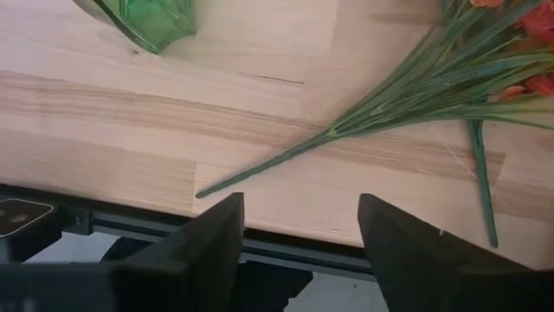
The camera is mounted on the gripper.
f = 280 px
How far across, left or right, is the green vase at <154, 22> from the jaws?
[1] right 93 millimeters [2] left 93 millimeters
-> [2] left 93 millimeters
Up or down, going by the wrist camera, to point the end effector at the green vase at <154, 22>?
[1] up [2] down
-> [1] up
How far must the jaws travel forward to reach the level of the green vase at <154, 22>?
[1] 111 millimeters [2] 224 millimeters [3] 453 millimeters [4] 55 millimeters
-> [1] 111 millimeters
